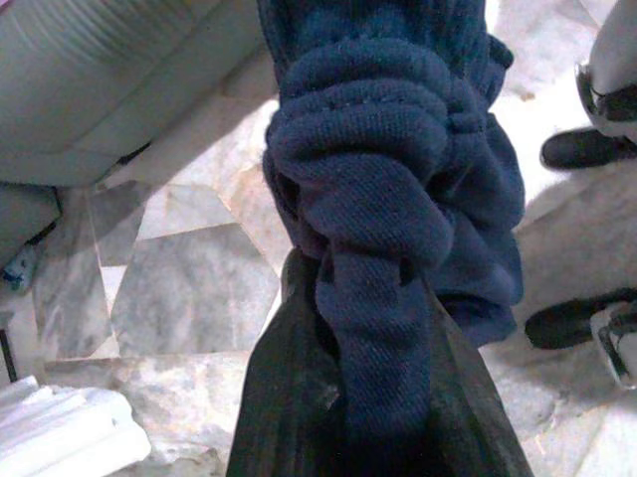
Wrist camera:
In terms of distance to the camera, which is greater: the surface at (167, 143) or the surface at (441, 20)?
the surface at (167, 143)
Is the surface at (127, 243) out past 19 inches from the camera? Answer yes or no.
yes
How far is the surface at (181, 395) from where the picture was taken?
37.1 inches
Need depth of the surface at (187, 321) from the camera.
37.6 inches
